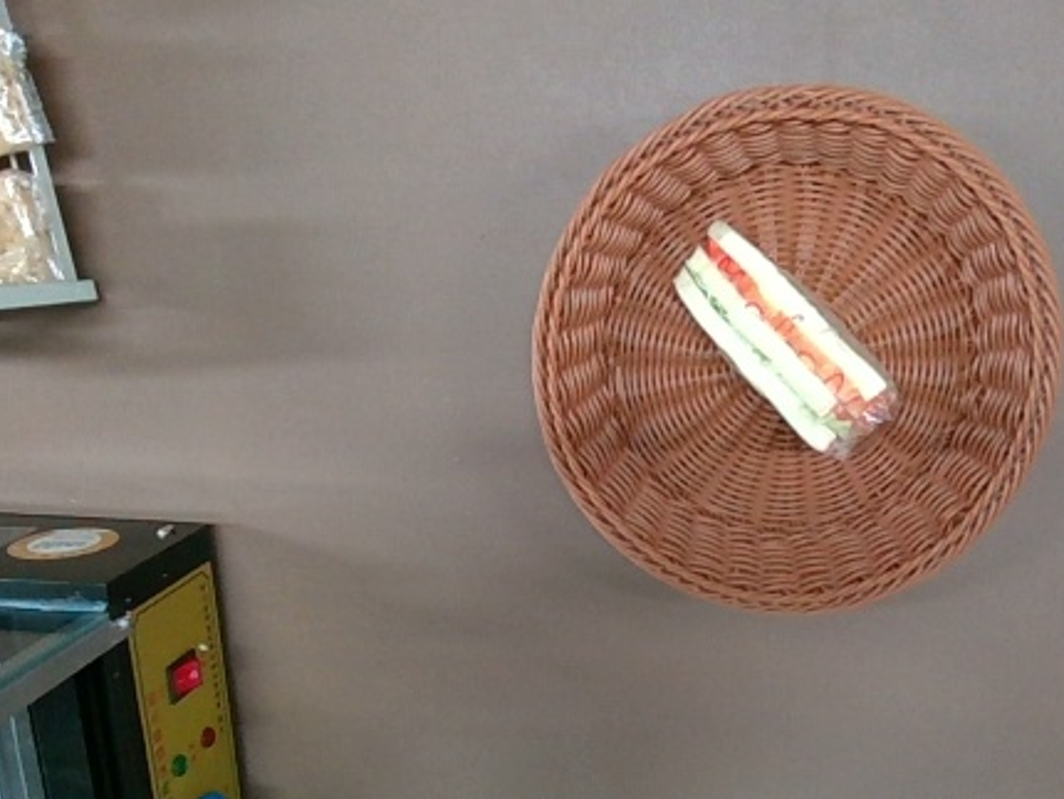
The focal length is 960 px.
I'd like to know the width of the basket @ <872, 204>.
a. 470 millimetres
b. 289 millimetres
b

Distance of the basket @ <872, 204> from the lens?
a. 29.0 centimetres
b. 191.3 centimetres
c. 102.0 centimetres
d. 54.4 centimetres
d

